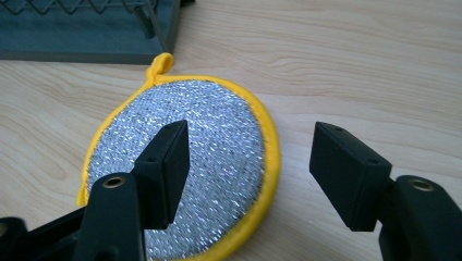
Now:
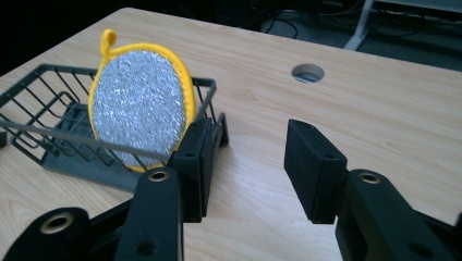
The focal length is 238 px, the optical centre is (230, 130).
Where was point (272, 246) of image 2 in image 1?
[255, 85]
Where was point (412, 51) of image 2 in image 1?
out of view
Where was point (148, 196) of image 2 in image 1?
on the gripper
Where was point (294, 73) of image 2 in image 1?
out of view
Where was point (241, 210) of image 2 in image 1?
[215, 59]
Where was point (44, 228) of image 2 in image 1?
on the gripper
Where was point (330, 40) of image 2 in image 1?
out of view
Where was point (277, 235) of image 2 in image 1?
[260, 74]
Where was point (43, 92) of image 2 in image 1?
out of view
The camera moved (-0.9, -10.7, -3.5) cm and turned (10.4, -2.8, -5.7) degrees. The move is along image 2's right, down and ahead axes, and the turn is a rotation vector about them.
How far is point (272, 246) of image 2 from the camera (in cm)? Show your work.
Match in image 1: (255, 85)
Lens distortion: small
With the camera's turn undone = (255, 85) rotated by (-10.4, 2.8, 5.7) degrees = (269, 132)
Shift in y = 132 − 246 = -114 px
Pixels from centre = 132 − 130 = 2 px
Depth = (focal length × move down − pixels from centre × move ahead) / shift = (238 × (-10.7) − 2 × (-3.5)) / (-114) = (-2546.6 − (-7)) / (-114) = -2539.6 / (-114) = 22.3 cm
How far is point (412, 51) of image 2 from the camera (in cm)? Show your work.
Match in image 1: out of view, so can't triangulate
Depth ≈ 133.7 cm
